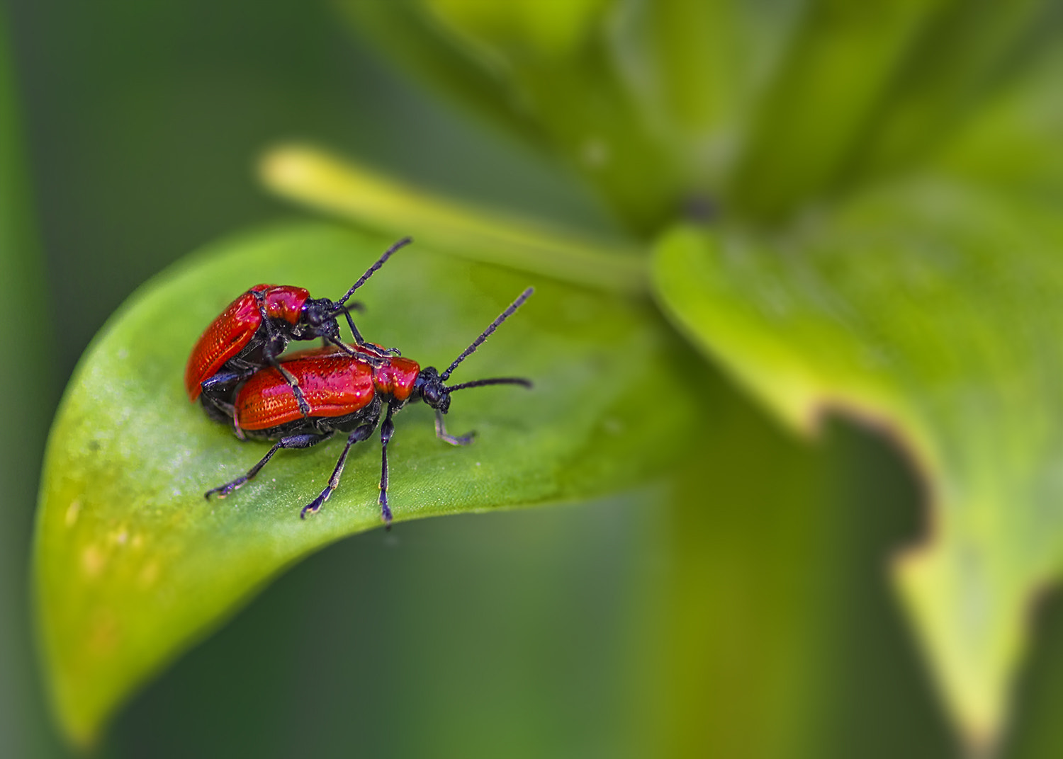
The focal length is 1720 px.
how far away is the surface at (351, 267) from the green leaf at (237, 542)
=> 1.4 cm
How far from the camera would you say the green leaf at (237, 542) is?
=> 5.3 cm
camera to the mating beetle pair distance pls
=> 6.2 cm
What distance is the surface at (351, 267) from the camera at?
=> 6.4 cm
Please compute the straight-line distance between the surface at (953, 381) and the mating beetle pair at (319, 384).
=> 2.2 cm
From the camera, how far is the surface at (1044, 456)?
=> 5.9 cm
